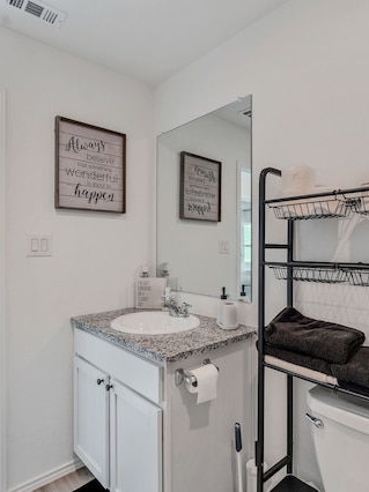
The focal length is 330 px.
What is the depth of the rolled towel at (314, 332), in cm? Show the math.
Edges: (268, 323), (355, 353)
Actual span ≈ 31.7 cm
Apparent span = sqrt((355 - 268)^2 + (353 - 323)^2) = 92 px
Depth = focal length * actual span / apparent span = 330 * 31.7 / 92 = 113.7 cm
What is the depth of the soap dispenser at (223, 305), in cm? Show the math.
Edges: (224, 286), (223, 329)
Actual span ≈ 21.2 cm
Apparent span = sqrt((224 - 223)^2 + (329 - 286)^2) = 43 px
Depth = focal length * actual span / apparent span = 330 * 21.2 / 43 = 162.7 cm
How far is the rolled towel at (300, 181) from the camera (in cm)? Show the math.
Edges: (282, 181), (316, 181)
Actual span ≈ 12.6 cm
Apparent span = 316 - 282 = 34 px
Depth = focal length * actual span / apparent span = 330 * 12.6 / 34 = 122.3 cm
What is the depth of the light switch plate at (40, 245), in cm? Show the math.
Edges: (28, 245), (51, 245)
Actual span ≈ 12.0 cm
Apparent span = 51 - 28 = 23 px
Depth = focal length * actual span / apparent span = 330 * 12.0 / 23 = 172.2 cm
